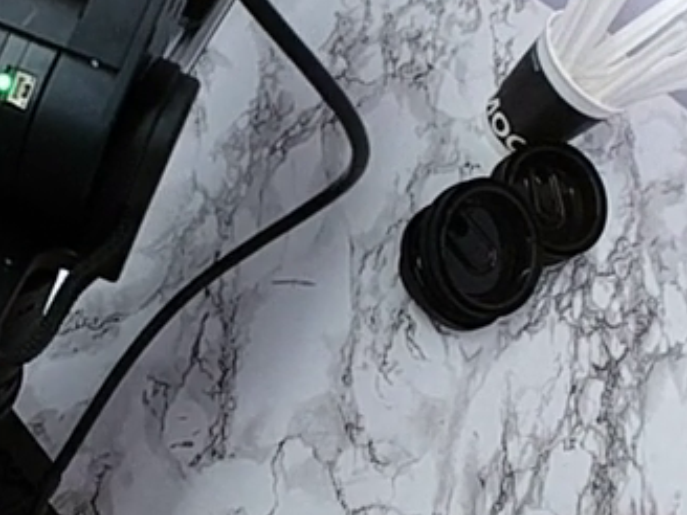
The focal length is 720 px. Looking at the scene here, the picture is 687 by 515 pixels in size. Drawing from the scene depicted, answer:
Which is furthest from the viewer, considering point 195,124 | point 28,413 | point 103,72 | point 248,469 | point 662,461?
point 662,461

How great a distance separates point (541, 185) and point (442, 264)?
0.138 m

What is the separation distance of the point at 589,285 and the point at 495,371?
0.428ft

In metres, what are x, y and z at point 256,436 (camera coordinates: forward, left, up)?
(0.406, 0.048, -0.103)

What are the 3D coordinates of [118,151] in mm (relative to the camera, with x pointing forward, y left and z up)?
(156, 50, 24)

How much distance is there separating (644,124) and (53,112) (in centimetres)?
66.8

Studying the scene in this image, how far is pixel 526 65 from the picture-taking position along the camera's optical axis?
20.29 inches

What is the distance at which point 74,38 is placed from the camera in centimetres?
13.5

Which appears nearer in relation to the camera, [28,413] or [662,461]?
[28,413]

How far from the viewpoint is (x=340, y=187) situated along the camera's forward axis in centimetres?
48.9

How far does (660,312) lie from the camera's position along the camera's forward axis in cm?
59.5

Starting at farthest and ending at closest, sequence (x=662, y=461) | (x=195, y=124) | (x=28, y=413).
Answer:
(x=662, y=461) > (x=195, y=124) > (x=28, y=413)

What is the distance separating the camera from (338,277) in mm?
468

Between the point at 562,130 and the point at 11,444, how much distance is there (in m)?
0.429

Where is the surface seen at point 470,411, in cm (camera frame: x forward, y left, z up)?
(47.4, -8.6, -10.2)

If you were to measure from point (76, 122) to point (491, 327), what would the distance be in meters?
0.408

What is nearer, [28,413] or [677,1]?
[28,413]

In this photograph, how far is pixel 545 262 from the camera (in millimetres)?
515

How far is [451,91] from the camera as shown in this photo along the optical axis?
1.896ft

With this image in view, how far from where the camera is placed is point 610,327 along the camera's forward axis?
1.837 ft

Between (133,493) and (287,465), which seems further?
(287,465)

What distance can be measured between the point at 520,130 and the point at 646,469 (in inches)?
11.13

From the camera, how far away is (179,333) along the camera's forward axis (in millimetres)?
408
